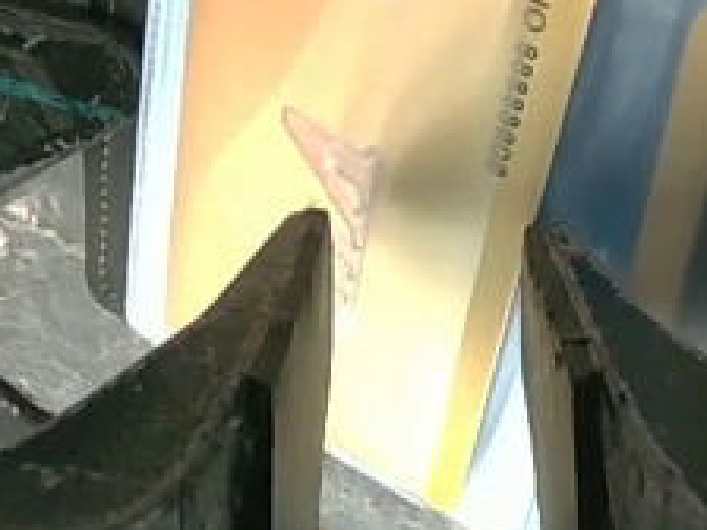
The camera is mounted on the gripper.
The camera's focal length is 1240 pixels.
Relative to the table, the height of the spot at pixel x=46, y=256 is 0 centimetres.
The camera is 13 centimetres above the table.
